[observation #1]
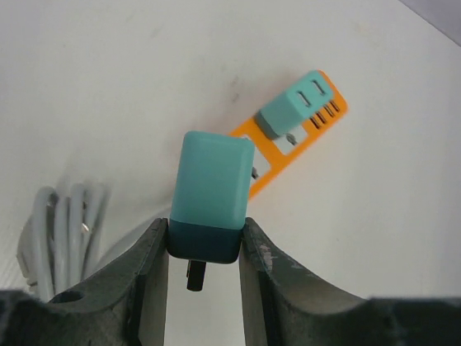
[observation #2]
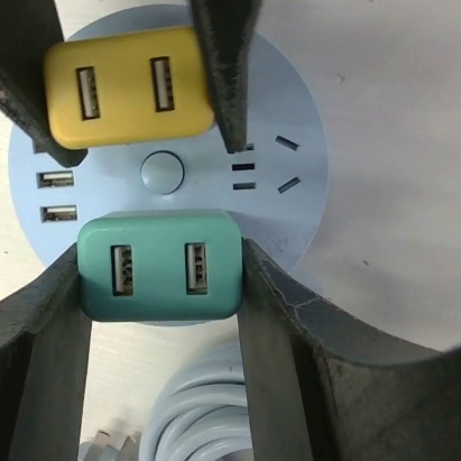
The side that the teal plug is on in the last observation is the left.
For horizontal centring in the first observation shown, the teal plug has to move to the left.
